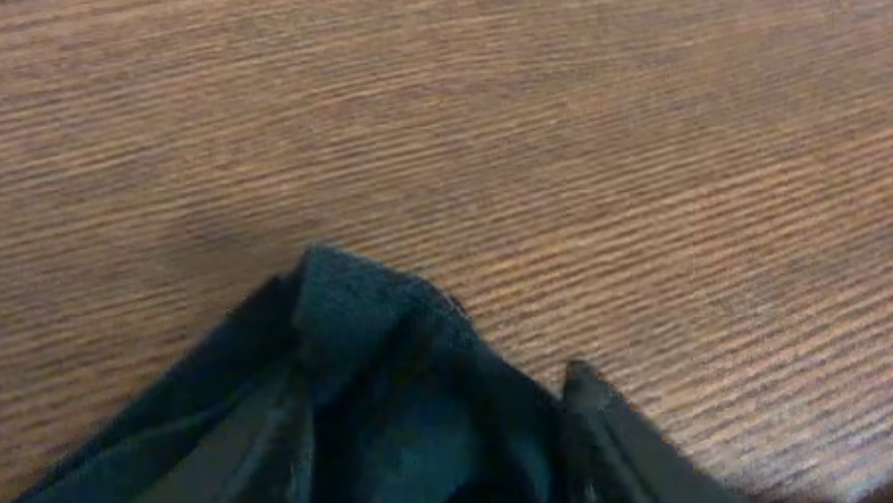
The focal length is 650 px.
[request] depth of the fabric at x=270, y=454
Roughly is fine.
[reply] 6 cm
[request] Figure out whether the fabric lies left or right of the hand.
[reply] Left
